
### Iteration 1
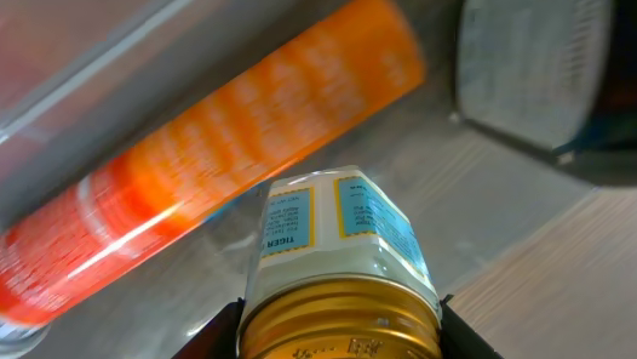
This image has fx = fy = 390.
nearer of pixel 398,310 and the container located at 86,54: pixel 398,310
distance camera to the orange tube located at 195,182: 0.098 meters
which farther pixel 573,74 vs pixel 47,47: pixel 47,47
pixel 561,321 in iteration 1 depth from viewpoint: 0.156 meters

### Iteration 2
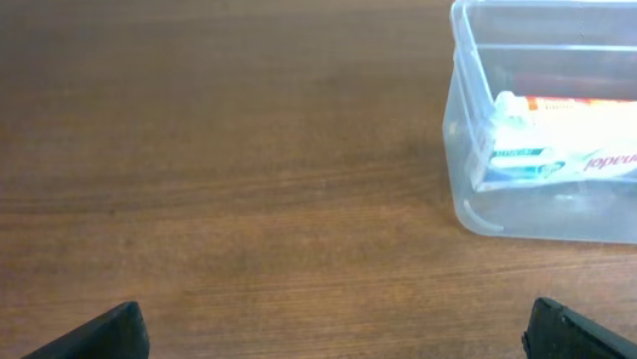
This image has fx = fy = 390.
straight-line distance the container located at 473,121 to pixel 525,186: 0.073 meters
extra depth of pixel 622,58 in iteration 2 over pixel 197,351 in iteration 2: 0.039 meters
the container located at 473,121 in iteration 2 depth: 0.220 meters
